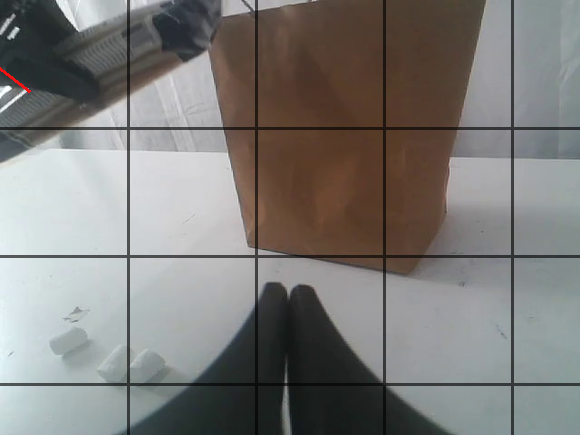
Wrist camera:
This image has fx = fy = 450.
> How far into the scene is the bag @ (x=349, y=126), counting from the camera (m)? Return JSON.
{"value_m": 0.427}
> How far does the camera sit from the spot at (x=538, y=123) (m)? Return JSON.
{"value_m": 0.702}
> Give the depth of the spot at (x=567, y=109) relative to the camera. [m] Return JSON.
{"value_m": 0.672}
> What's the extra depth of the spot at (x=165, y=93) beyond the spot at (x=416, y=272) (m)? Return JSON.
{"value_m": 0.624}
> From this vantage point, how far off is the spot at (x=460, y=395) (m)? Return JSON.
{"value_m": 0.331}
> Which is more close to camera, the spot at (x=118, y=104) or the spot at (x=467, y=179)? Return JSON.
{"value": "spot at (x=467, y=179)"}
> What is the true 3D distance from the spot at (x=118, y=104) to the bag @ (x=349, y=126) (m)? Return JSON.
{"value_m": 0.955}
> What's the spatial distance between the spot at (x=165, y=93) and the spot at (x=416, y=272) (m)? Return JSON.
{"value_m": 0.832}
